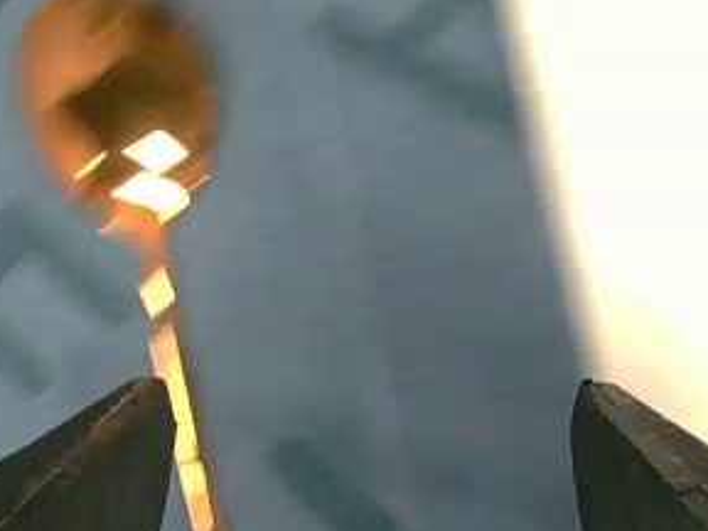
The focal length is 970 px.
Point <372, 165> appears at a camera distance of 23.3 centimeters.
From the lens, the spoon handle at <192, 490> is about 22.9 centimeters away.
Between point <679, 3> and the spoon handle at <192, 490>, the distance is 16.9 centimeters.
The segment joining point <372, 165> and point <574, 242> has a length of 5.3 centimeters.
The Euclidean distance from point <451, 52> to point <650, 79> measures 5.1 centimeters.
